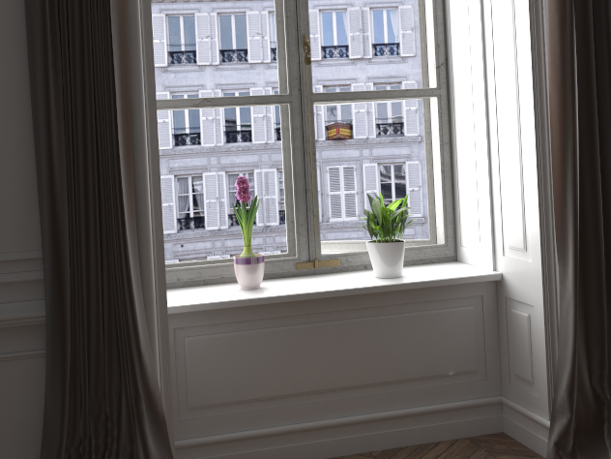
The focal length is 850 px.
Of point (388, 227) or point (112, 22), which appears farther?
point (388, 227)

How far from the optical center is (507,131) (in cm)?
358

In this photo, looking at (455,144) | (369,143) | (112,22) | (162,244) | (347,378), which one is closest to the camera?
(112,22)

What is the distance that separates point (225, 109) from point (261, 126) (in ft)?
1.03

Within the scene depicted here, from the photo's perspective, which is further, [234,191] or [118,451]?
[234,191]

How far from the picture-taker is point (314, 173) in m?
3.83

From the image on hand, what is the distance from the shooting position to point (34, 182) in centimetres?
284

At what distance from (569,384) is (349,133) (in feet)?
12.4

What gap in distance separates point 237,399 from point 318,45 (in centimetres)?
387

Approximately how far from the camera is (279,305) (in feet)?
11.5

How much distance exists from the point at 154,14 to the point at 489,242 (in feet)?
11.9

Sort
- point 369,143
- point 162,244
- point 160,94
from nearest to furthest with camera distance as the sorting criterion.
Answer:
point 162,244 < point 160,94 < point 369,143

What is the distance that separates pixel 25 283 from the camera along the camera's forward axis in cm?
287

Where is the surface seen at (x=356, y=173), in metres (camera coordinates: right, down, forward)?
(0.40, -0.45, 6.86)

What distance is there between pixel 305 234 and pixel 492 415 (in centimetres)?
111

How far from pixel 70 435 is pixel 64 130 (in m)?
1.00

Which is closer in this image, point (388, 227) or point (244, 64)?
point (388, 227)

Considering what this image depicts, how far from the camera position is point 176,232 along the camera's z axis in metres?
6.57

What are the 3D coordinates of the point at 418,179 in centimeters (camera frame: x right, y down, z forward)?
(90, -40, 691)

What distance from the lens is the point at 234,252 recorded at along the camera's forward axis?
22.1ft

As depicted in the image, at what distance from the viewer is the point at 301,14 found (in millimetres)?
3735

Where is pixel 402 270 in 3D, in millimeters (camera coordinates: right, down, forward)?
(417, 173, 3760)

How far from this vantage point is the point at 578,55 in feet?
10.8
